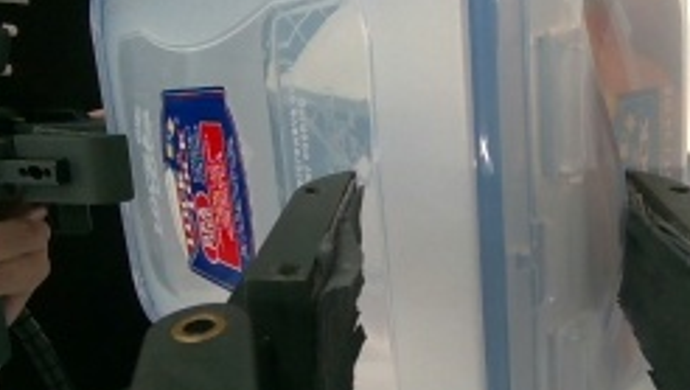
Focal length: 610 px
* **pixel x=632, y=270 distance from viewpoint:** 90 mm
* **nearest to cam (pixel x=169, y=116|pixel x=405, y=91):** Pixel x=405, y=91
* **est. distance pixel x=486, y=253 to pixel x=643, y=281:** 26 mm
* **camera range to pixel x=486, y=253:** 82 mm
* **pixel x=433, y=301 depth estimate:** 94 mm
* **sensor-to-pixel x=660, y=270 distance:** 81 mm
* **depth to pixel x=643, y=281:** 86 mm
